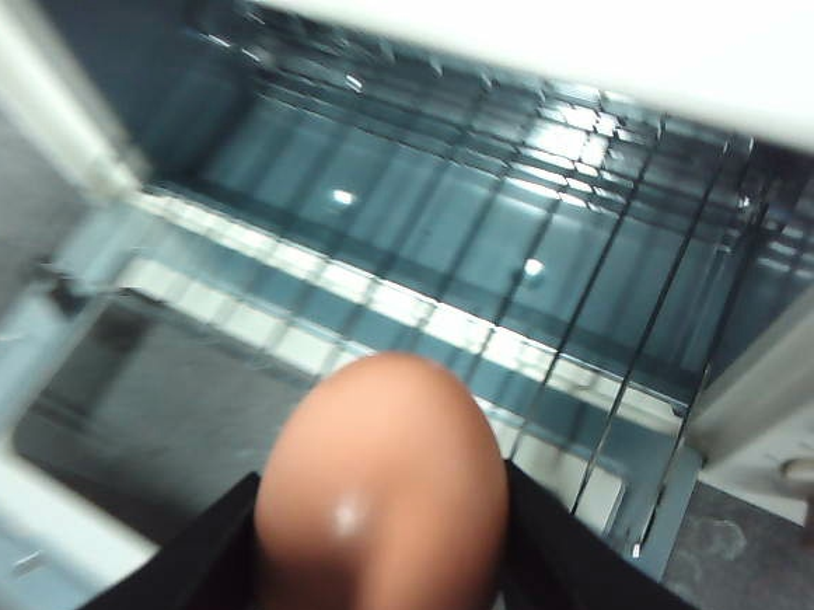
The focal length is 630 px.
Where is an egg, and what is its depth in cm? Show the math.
Position in the image: (383, 511)
Edges: (255, 513), (506, 513)
Apparent span = 506 − 255 = 251 px
Real span ≈ 3.8 cm
Depth = focal length × real span / apparent span = 630 × 3.8 / 251 = 9.5 cm
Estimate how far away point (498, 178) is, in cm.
32.1
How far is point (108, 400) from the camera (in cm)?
31.5
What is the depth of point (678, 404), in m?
0.223
